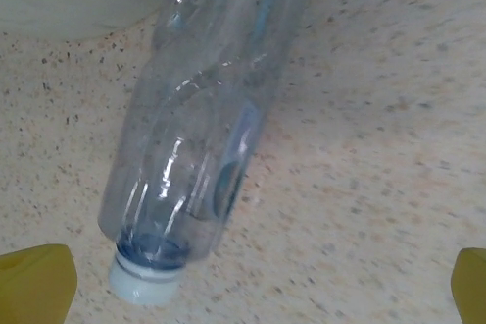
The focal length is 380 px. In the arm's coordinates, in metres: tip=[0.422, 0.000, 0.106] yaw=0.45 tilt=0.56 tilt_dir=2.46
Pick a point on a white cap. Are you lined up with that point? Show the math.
White cap: at (137, 284)
Where the gripper would land: (312, 205)
Error right in the picture ~ -0.068 m
Error up in the picture ~ -0.030 m
Picture right, in the arm's axes = (cos(yaw), sin(yaw)) = (cos(0.45), sin(0.45)) = (0.900, 0.435)
Picture up, in the arm's axes = (-sin(yaw), cos(yaw)) = (-0.435, 0.900)
Move = error right * picture right + error up * picture up = -0.068 * (0.900, 0.435) + (-0.030) * (-0.435, 0.900) = (-0.048, -0.057) m
Goal = tip + move = (0.422, 0.000) + (-0.048, -0.057) = (0.374, -0.057) m
Distance to move = sqrt((-0.048)**2 + (-0.057)**2) = 0.075 m
Lined up (within 0.02 m)? 0.075 >= 0.02, so no
